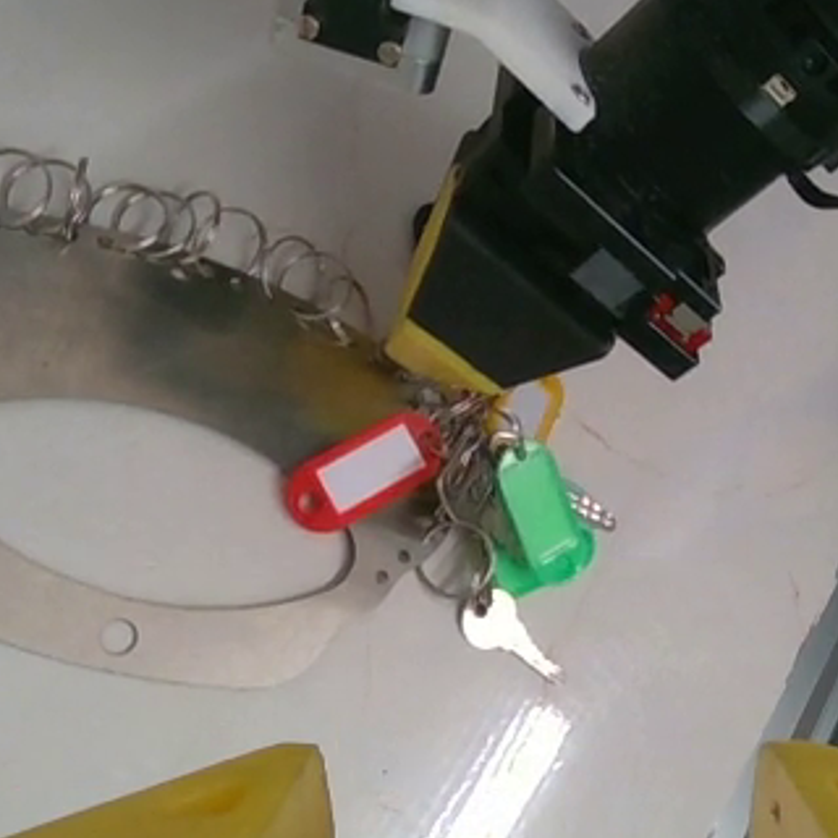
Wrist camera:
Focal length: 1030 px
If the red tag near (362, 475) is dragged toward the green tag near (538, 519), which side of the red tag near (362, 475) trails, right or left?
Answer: left
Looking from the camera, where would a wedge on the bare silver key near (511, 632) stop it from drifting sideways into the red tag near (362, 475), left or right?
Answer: left
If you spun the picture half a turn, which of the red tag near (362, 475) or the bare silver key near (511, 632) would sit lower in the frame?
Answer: the red tag
